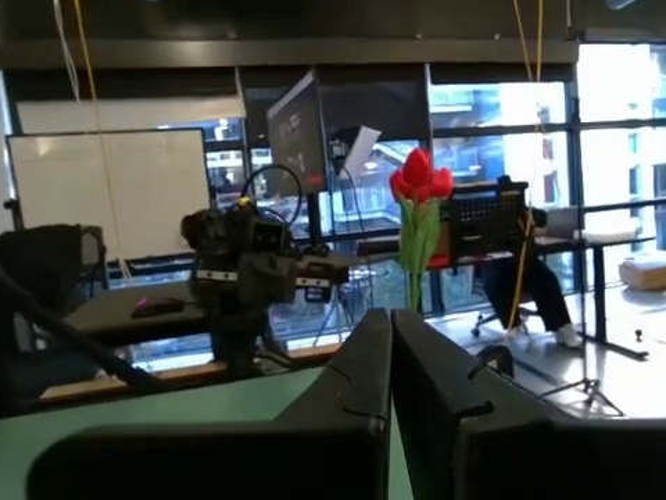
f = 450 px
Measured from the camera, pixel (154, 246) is 3.18 m away.
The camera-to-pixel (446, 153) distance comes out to 4.12 m.
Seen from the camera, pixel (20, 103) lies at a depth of 3.26 m.
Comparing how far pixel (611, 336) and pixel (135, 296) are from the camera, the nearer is pixel (135, 296).
